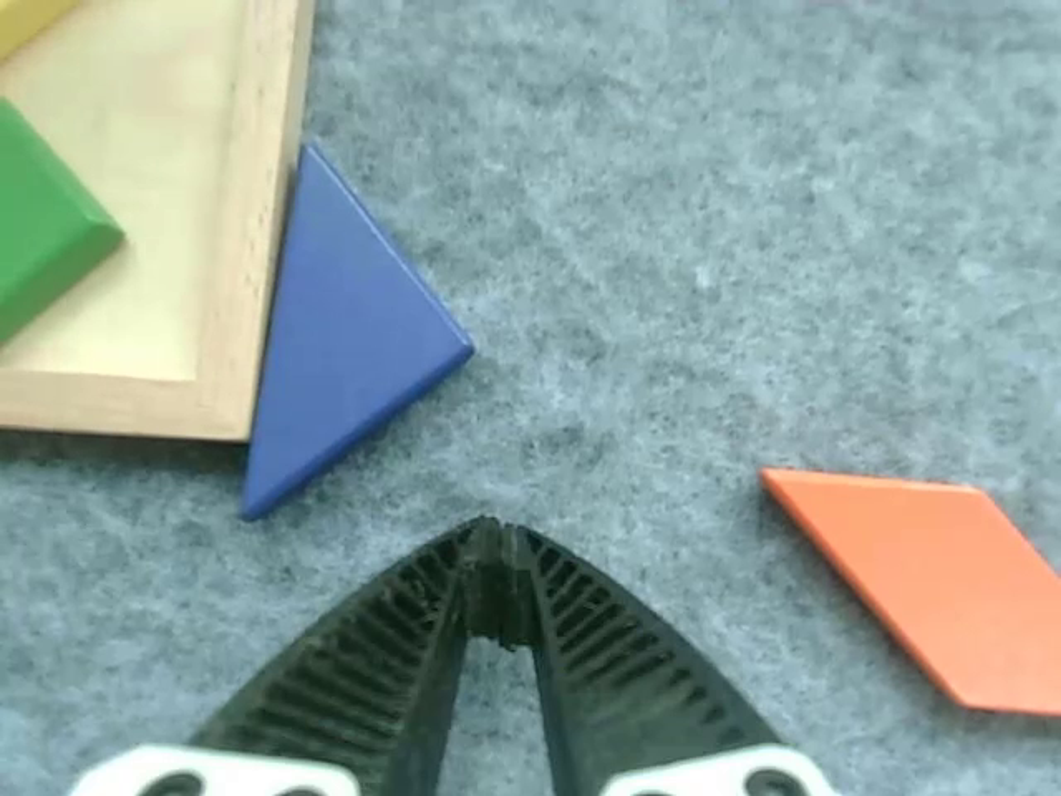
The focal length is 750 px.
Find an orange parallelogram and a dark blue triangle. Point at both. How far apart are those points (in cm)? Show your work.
Orange parallelogram: at (927, 572), depth ≈ 12.3 cm
Dark blue triangle: at (340, 339), depth ≈ 12.6 cm
Difference in the image plane ≈ 10.5 cm
Depth difference = 12.6 - 12.3 = 0.3 cm
Total distance = sqrt(difference in the image plane^2 + depth difference^2) = sqrt(10.5^2 + 0.3^2) = 10.5 cm
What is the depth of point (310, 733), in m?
0.081
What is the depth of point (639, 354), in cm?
13.6
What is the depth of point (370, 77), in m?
0.142
